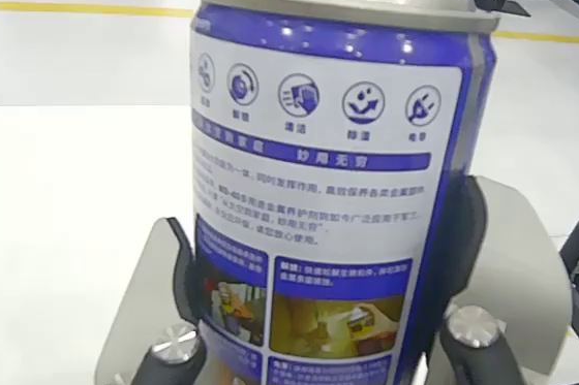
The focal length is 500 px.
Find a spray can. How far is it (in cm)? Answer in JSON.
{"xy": [338, 53], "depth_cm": 7.5}
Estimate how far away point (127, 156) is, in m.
0.295
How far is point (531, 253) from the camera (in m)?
0.088
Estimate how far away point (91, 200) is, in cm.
26.5
